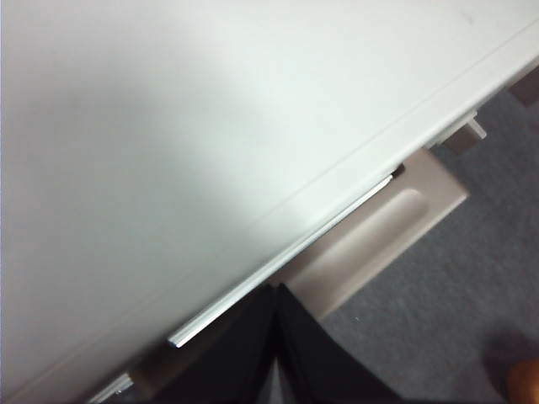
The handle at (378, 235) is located 4.2 centimeters from the end effector's fingertips.
